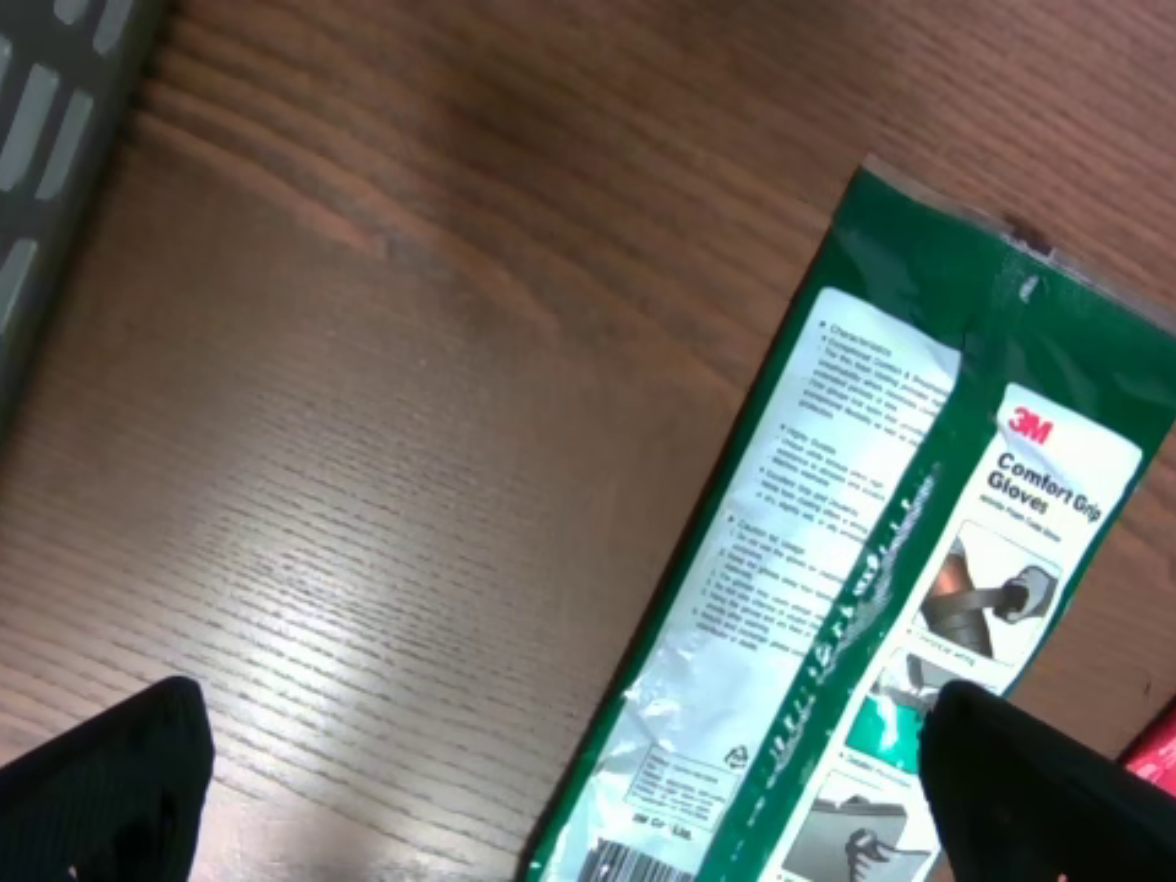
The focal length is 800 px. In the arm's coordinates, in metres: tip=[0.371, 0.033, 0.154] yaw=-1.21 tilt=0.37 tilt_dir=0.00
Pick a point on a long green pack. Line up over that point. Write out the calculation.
Long green pack: pixel (885, 589)
Where the gripper would land: (486, 493)
Gap right in the picture ~ 0.128 m
Gap up in the picture ~ -0.030 m
Picture right, in the arm's axes = (cos(yaw), sin(yaw)) = (cos(-1.21), sin(-1.21)) = (0.353, -0.936)
Picture up, in the arm's axes = (-sin(yaw), cos(yaw)) = (0.936, 0.353)
Move = gap right * picture right + gap up * picture up = 0.128 * (0.353, -0.936) + (-0.030) * (0.936, 0.353) = (0.017, -0.130) m
New position = tip + move = (0.371, 0.033) + (0.017, -0.130) = (0.388, -0.097) m
Length of the move = sqrt(0.017**2 + (-0.130)**2) = 0.131 m
Already lined up (within 0.02 m)? 0.131 >= 0.02, so no
